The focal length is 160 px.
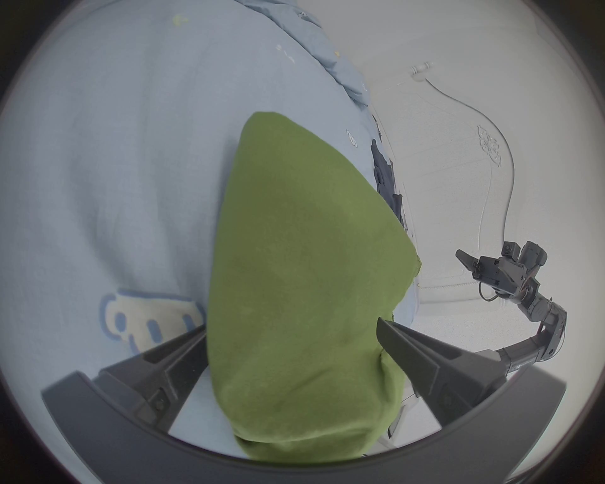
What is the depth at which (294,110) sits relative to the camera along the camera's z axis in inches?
6.65

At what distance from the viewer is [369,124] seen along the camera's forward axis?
61.2 centimetres

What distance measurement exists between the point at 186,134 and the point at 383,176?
0.503 m

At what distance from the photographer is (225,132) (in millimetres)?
95

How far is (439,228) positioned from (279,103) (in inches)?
31.68

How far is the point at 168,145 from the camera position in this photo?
0.066 metres

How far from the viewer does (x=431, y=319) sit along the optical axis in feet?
1.892

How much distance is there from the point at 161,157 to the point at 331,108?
34.4cm

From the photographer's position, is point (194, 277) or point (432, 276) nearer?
point (194, 277)

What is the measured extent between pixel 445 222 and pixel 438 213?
5.4 centimetres

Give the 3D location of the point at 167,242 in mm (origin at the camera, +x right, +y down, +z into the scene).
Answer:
(-64, 0, 64)

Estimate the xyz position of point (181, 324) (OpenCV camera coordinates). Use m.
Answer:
(-0.057, 0.039, 0.062)

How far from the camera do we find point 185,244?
71 mm

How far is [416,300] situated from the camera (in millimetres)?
634

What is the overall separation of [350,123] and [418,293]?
0.762 metres

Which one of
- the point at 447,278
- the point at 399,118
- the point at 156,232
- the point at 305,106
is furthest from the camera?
the point at 399,118

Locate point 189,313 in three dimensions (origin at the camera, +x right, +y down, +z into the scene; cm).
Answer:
(-5.5, 3.5, 6.6)

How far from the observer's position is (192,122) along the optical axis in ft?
0.252

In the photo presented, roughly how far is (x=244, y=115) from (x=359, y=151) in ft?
1.060

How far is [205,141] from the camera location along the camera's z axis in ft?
0.275

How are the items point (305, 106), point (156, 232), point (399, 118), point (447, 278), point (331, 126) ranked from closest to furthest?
point (156, 232) < point (305, 106) < point (331, 126) < point (447, 278) < point (399, 118)

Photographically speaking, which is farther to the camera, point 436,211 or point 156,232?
point 436,211

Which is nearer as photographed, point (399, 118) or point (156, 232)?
point (156, 232)
